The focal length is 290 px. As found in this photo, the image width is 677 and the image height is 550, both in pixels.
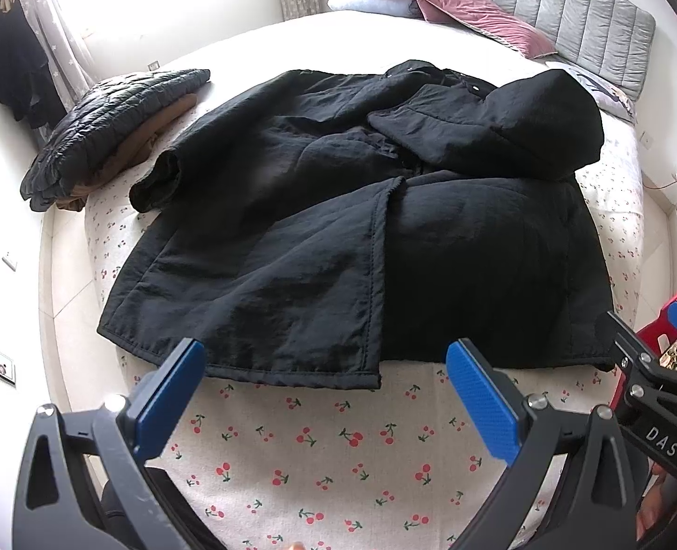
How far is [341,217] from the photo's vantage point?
7.75 inches

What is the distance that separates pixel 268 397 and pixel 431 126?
35.3 centimetres

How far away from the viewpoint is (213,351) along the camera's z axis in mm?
172

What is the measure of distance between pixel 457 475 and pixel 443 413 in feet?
0.177

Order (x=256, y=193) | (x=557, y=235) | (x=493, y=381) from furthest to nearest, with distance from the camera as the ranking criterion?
(x=256, y=193) > (x=557, y=235) > (x=493, y=381)

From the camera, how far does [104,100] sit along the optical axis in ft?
1.097

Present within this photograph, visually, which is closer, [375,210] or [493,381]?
[493,381]

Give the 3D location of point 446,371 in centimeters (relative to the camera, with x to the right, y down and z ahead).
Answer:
(8.8, 7.9, 21.3)

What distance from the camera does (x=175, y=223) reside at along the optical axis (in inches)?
11.45

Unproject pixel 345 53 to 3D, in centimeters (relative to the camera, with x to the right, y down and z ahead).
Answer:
(2.9, -67.1, 68.4)

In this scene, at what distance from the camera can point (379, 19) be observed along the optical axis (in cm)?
99.9

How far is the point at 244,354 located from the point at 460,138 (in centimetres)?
29.4

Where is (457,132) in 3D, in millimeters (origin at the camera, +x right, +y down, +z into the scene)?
(136, -158, 276)

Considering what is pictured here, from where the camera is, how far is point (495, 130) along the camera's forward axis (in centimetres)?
24.7

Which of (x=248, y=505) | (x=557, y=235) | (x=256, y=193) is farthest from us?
(x=256, y=193)

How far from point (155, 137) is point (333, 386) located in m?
0.586

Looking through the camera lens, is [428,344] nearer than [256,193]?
Yes

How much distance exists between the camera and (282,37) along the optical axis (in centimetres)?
87.3

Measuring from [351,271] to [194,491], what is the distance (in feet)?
0.702

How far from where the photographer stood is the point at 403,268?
0.191 meters

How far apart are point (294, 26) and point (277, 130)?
1.170 m

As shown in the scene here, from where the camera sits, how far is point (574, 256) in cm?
23.0
